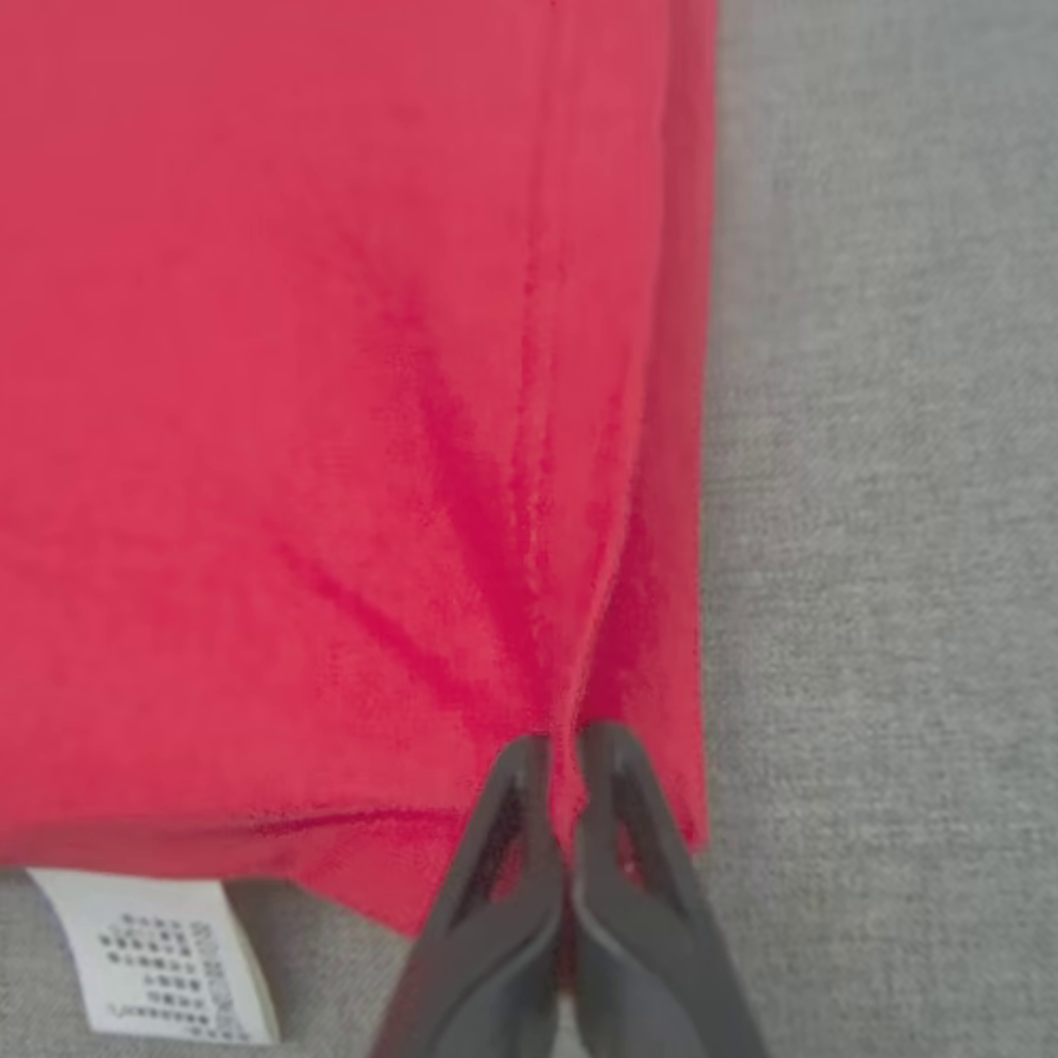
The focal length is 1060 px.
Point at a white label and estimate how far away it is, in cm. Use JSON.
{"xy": [163, 954], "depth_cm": 12.6}
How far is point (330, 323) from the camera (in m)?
0.145
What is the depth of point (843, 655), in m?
0.117
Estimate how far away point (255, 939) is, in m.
0.129
